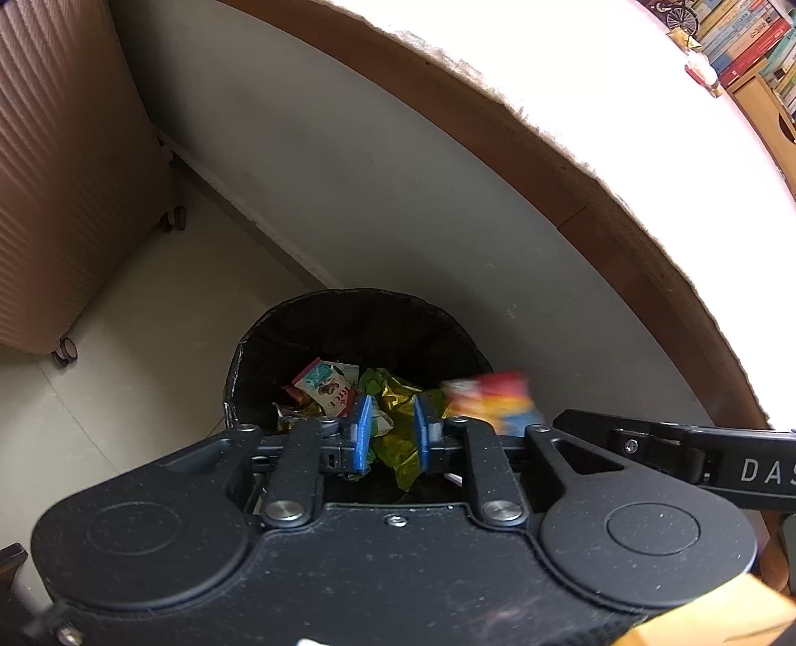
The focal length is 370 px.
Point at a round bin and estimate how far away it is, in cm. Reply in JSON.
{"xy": [344, 303], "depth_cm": 39.9}
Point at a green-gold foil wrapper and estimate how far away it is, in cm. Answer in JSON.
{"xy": [392, 397], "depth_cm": 49.1}
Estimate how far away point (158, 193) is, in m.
0.591
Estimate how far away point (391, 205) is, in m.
0.382
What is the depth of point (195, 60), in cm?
35.5
